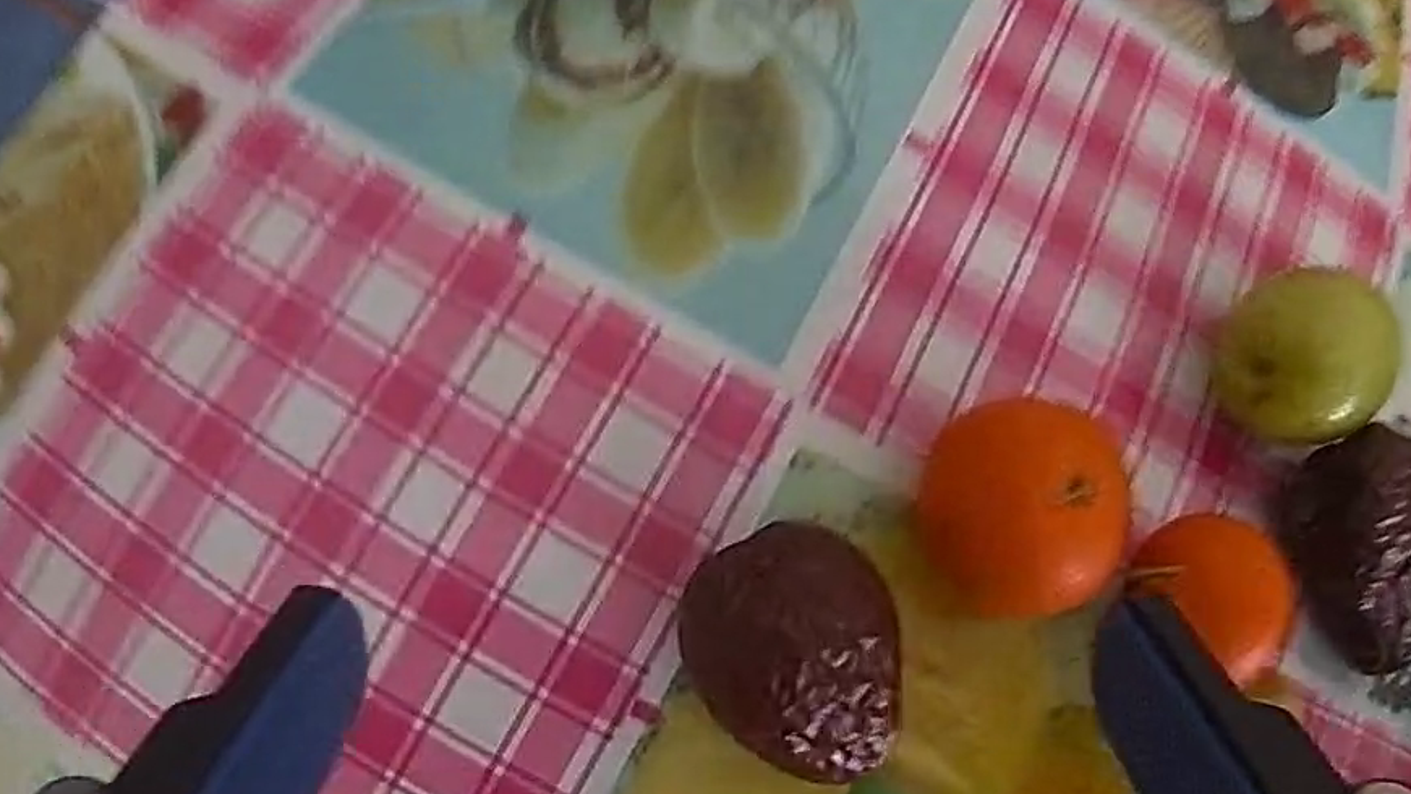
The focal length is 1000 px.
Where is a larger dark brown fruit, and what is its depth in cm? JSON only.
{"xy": [791, 648], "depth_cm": 14.1}
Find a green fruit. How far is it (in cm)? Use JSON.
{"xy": [1304, 355], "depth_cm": 16.8}
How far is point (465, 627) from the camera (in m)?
0.16
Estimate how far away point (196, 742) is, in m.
0.07
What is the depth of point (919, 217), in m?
0.20
